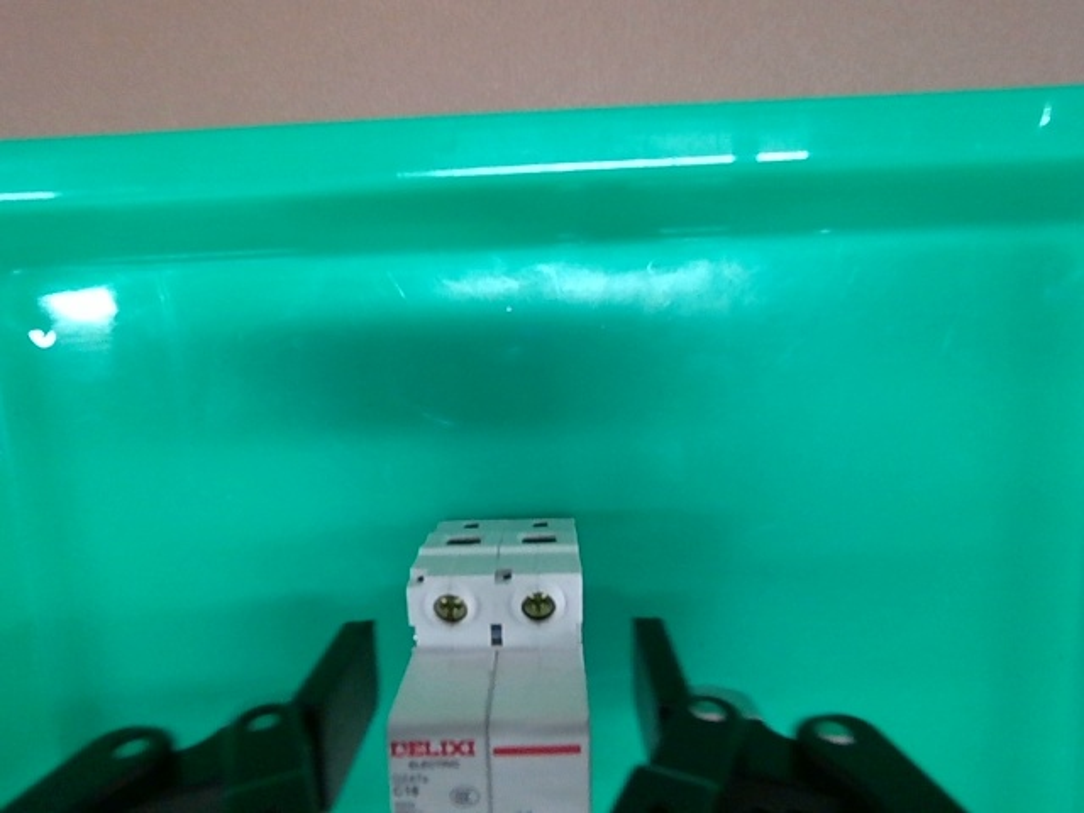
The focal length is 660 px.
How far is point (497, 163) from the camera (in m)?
0.130
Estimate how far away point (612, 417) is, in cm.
17.0
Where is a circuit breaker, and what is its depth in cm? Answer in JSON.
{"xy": [493, 669], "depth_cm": 12.8}
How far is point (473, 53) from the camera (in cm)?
15.7
